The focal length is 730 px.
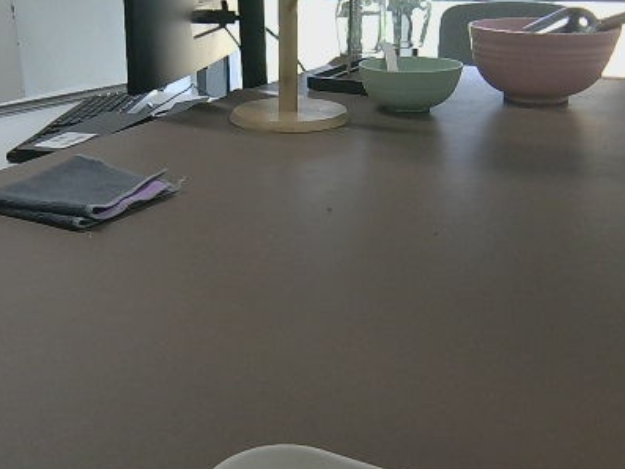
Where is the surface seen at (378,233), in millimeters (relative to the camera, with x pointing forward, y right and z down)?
(561, 50, -1)

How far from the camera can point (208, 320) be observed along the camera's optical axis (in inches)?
16.94

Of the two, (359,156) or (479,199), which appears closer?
(479,199)

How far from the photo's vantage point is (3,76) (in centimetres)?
229.4

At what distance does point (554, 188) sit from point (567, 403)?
0.342 meters

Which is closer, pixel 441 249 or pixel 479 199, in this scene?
pixel 441 249

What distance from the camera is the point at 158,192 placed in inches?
24.99

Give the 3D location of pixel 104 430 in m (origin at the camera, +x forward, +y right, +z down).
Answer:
(0.331, -0.096, 0.090)

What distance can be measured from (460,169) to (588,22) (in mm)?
408

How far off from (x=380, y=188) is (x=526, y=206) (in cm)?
12.6

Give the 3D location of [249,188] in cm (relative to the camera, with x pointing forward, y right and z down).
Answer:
(66.4, -5.7, -4.2)

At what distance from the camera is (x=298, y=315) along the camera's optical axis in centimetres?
43.8

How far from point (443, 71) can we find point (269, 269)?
50.7 centimetres

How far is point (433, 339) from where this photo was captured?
0.413 meters

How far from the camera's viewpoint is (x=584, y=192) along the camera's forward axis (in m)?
0.653

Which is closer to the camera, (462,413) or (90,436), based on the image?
(90,436)

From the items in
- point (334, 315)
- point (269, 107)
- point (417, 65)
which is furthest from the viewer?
point (417, 65)

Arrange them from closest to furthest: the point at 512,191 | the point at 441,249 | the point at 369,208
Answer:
1. the point at 441,249
2. the point at 369,208
3. the point at 512,191

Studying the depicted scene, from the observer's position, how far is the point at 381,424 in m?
0.340

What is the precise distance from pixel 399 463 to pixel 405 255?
226mm

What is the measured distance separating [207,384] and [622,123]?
0.704m

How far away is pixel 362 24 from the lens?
46.76 inches

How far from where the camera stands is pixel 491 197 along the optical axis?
64.0 centimetres
